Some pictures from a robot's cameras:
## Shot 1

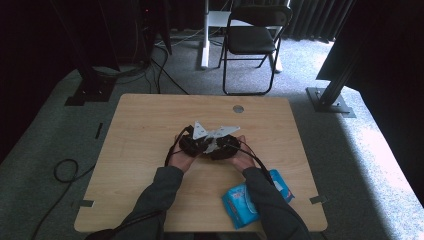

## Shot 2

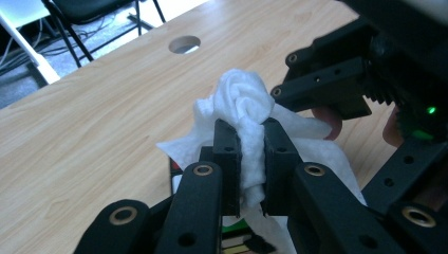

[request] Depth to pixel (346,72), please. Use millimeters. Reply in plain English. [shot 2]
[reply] Estimated at 108 mm.
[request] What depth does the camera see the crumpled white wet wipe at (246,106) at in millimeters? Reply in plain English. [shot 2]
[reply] Close to 97 mm.
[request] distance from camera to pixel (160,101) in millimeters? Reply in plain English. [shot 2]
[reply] 278 mm.
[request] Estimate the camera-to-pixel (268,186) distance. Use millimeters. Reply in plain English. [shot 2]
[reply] 78 mm, roughly.
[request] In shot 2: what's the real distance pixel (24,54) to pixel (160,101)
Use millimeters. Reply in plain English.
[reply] It comes to 1794 mm.
